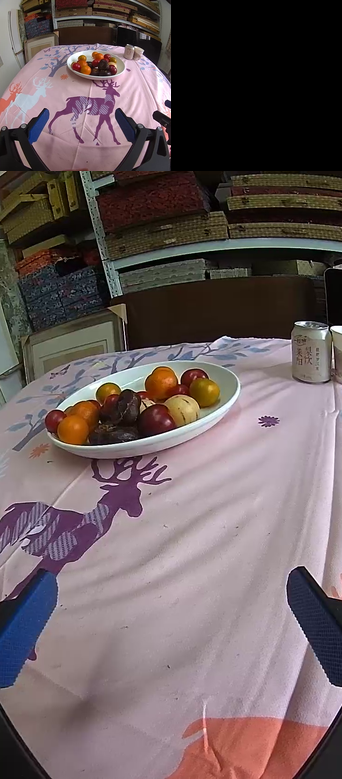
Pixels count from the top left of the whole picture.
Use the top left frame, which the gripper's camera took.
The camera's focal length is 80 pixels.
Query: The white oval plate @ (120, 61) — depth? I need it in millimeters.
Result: approx. 351 mm
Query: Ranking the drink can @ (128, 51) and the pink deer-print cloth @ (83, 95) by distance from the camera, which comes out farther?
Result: the drink can
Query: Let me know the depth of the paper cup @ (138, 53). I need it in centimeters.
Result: approx. 40.0 cm
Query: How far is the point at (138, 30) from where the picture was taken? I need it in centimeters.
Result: approx. 94.8 cm
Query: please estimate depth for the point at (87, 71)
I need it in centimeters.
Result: approx. 26.1 cm
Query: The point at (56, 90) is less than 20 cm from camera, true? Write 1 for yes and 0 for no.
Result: 0
